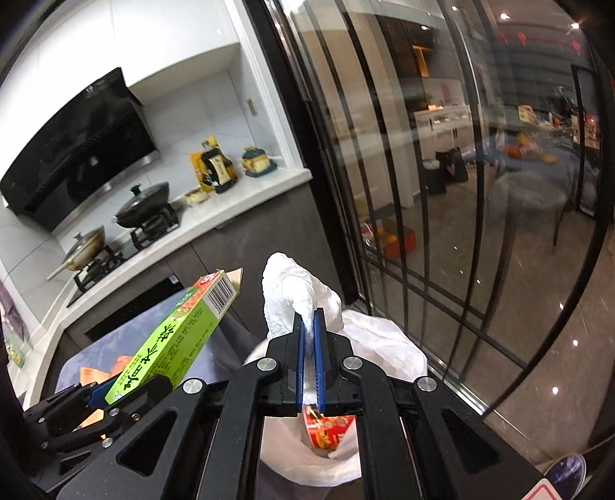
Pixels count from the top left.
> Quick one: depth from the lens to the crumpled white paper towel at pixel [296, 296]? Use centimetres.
11.9 centimetres.
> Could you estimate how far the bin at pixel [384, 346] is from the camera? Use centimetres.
28.8 centimetres from the camera.
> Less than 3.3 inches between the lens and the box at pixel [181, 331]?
no
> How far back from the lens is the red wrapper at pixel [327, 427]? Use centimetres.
The depth is 33.8 centimetres.
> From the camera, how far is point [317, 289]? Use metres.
Maybe 0.129 metres.
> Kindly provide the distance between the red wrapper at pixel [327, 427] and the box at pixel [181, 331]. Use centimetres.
Roughly 33.3 centimetres in a straight line.
